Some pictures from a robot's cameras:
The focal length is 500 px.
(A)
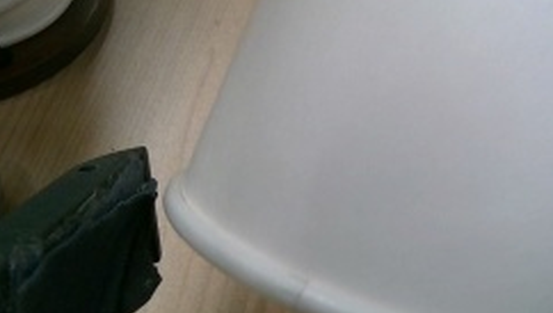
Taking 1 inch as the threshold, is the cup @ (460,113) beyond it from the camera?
Yes

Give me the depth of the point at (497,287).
2.0 inches

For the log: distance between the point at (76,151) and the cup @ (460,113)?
6.3 inches

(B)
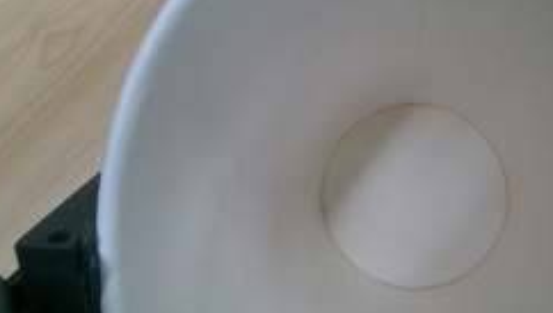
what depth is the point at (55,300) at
2.6 inches

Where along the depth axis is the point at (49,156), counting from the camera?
7.9 inches

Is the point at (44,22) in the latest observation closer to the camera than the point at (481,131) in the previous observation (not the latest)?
No

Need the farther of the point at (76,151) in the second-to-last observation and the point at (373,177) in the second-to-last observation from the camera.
The point at (76,151) in the second-to-last observation

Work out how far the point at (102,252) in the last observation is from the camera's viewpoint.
2.7 inches

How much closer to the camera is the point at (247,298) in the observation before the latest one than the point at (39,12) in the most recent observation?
1.9 inches

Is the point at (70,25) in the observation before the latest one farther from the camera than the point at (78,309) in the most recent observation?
Yes

